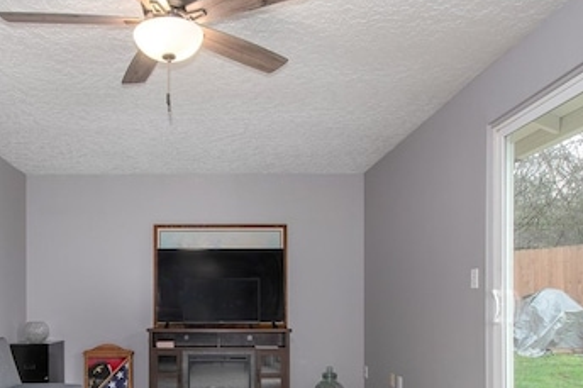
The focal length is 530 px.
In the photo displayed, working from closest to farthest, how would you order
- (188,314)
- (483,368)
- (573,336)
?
(573,336) → (483,368) → (188,314)

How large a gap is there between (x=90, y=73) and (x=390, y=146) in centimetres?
281

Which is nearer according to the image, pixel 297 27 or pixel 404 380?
pixel 297 27

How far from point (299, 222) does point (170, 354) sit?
77.0 inches

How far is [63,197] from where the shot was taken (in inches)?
215

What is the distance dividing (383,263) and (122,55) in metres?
3.22

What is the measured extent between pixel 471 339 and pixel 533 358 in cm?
47

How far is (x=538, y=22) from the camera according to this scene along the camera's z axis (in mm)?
2947

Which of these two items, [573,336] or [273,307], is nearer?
[573,336]

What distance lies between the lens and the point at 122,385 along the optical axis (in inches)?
197

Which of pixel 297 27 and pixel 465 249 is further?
pixel 465 249

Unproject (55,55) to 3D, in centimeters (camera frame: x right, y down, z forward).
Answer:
(-131, -76, 285)

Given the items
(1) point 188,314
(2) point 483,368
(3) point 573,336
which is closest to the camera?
(3) point 573,336

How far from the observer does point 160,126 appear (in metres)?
4.14

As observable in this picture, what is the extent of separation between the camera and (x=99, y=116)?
3.83m

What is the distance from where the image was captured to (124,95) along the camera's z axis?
3.50 m

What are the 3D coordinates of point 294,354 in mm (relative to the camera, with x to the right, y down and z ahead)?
(15, 1717, 5534)

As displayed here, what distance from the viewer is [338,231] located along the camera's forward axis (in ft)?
19.2

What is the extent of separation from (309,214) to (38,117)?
9.82 ft

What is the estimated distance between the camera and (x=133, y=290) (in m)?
5.38

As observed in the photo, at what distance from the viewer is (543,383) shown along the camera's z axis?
9.55 ft

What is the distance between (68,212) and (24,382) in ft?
6.12

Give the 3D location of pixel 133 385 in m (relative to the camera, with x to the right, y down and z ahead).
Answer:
(-1.64, 1.98, 5.11)
